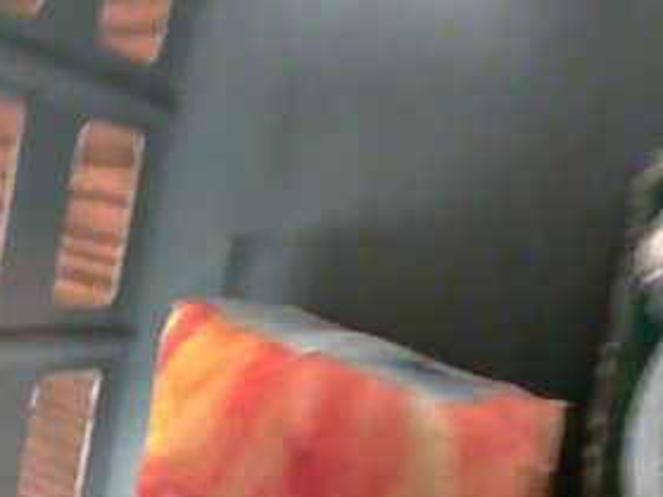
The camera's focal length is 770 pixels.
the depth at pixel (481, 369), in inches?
I'd say 4.4 in.

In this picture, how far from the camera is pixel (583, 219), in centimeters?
About 10.9 cm.

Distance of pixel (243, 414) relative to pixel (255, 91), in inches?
Around 2.2 in.

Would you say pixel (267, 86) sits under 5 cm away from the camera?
No

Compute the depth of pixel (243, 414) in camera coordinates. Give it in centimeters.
That's 8.3 cm.

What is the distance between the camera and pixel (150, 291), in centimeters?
Estimated at 12.0 cm.

